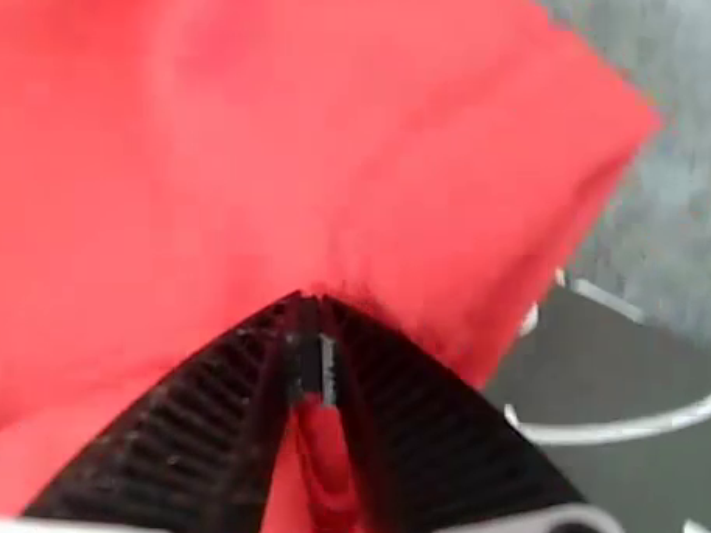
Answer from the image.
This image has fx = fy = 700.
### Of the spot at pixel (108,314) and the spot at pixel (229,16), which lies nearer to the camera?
the spot at pixel (229,16)

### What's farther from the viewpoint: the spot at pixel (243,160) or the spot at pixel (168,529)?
the spot at pixel (243,160)

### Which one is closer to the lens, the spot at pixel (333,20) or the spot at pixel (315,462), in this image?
the spot at pixel (333,20)

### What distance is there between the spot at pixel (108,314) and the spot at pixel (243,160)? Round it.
about 4 cm

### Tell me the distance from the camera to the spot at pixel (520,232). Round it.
about 14 cm

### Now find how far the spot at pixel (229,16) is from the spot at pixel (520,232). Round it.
about 7 cm

